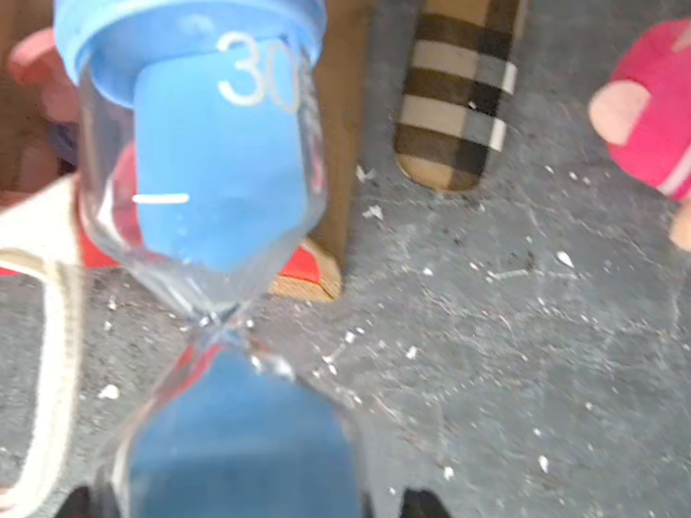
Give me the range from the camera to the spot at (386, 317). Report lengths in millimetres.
~396 millimetres.
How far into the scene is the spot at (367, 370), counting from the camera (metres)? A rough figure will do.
~0.39 metres.
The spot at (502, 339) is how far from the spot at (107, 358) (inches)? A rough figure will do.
~10 inches.
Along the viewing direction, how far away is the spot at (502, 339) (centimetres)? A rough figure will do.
~39 centimetres.
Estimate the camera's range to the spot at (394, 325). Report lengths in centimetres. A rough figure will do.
~40 centimetres.
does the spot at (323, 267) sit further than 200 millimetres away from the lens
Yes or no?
Yes.
